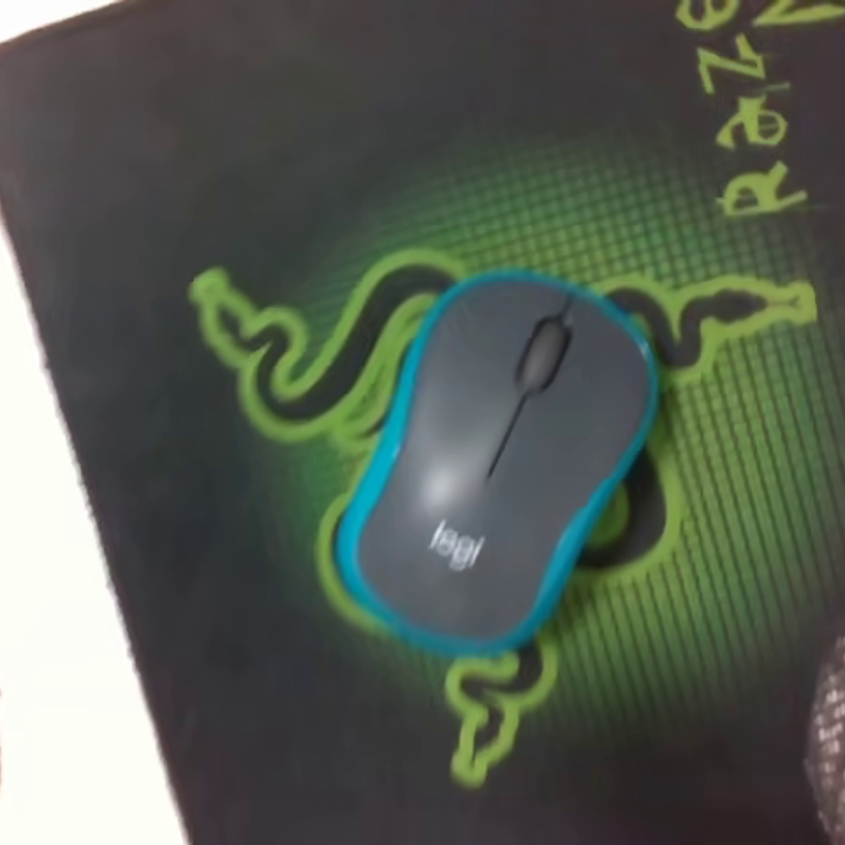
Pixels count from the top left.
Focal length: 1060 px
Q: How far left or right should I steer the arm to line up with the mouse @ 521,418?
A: 3.2 centimeters right, roughly.
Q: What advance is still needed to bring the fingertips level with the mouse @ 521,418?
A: Around 12.0 centimeters to go.
